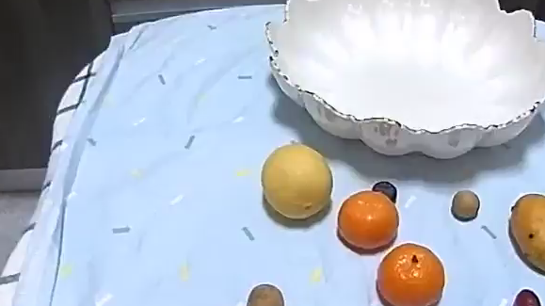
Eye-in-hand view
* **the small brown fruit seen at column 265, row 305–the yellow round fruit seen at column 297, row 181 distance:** 0.101 m
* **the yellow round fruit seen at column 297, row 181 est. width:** 0.054 m
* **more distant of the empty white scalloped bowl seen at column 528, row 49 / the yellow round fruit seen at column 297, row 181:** the empty white scalloped bowl
